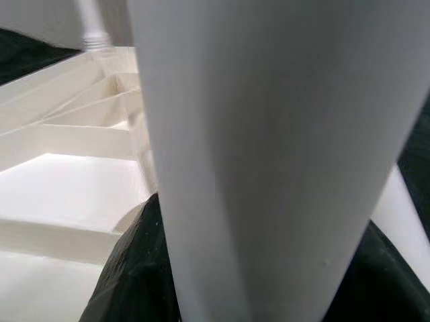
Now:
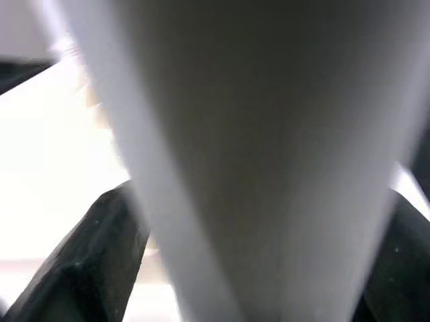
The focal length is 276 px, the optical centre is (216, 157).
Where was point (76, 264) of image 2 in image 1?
moved
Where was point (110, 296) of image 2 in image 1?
on the gripper
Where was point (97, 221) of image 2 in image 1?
on the gripper
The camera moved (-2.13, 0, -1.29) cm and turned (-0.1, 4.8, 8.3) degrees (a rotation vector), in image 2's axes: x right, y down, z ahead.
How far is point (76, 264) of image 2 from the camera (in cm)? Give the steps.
Match in image 1: it moved, so can't triangulate
Depth ≈ 5.6 cm
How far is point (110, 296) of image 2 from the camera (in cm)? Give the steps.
Match in image 1: it moves with the camera, so can't triangulate
Depth ≈ 6.1 cm
